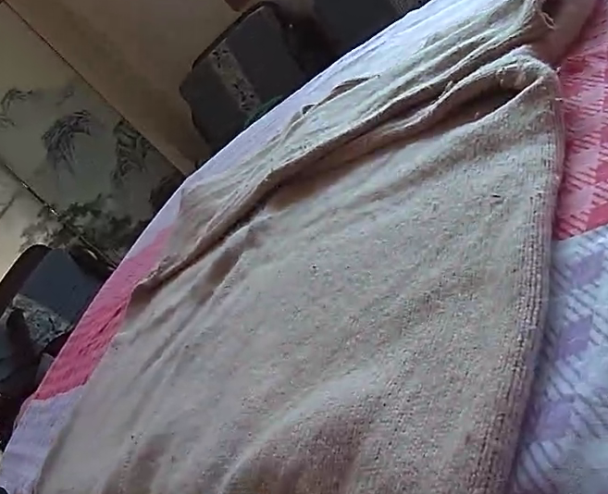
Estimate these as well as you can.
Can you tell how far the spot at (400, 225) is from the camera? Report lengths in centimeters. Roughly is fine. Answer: 24 centimetres
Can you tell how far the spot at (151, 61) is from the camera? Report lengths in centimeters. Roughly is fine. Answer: 229 centimetres
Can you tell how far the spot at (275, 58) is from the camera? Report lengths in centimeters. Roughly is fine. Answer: 181 centimetres
